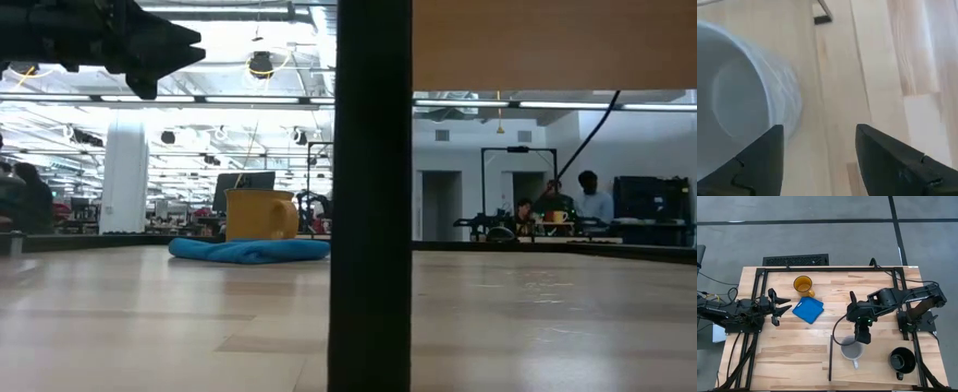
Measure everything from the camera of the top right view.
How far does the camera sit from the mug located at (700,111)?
198 mm
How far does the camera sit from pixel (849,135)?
362 mm
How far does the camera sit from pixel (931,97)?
344 mm
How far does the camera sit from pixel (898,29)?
340 mm
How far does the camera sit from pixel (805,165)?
218 mm
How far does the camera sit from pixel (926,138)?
349 mm
